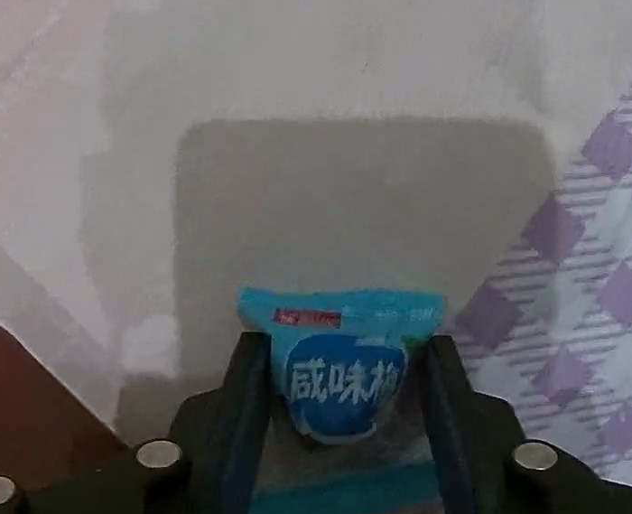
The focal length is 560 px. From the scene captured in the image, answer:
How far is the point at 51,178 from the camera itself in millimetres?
111

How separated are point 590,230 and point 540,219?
1.2 cm

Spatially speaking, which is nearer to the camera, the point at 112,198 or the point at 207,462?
the point at 207,462

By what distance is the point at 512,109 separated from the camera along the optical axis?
0.10m

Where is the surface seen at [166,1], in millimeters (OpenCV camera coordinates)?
(-32, -53, 105)

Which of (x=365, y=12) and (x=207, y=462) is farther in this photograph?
(x=365, y=12)

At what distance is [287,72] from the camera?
0.10 metres

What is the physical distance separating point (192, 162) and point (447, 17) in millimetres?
59

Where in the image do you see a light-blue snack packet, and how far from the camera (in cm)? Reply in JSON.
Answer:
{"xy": [341, 388], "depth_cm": 10.3}

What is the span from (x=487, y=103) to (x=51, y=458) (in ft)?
0.36

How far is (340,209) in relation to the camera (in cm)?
10.7

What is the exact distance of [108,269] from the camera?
11.2cm

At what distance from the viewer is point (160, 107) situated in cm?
10.8

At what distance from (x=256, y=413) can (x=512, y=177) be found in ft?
0.21

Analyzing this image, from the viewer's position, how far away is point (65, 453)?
100mm

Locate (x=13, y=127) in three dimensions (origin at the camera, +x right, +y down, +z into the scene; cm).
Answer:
(-6.9, -2.8, 11.1)

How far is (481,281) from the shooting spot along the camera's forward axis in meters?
0.11
